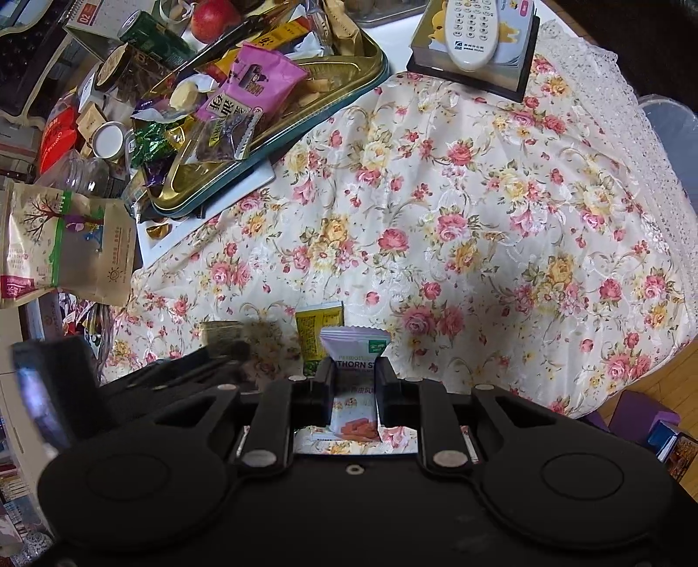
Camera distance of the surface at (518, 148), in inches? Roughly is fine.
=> 10 inches
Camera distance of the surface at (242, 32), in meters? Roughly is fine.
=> 0.27 meters
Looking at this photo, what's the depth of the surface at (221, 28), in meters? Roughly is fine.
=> 0.31 meters
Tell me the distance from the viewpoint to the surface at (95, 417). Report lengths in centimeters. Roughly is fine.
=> 11 centimeters
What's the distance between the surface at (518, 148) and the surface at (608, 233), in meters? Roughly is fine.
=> 0.12 meters
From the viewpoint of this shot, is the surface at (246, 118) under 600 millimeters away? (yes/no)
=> yes
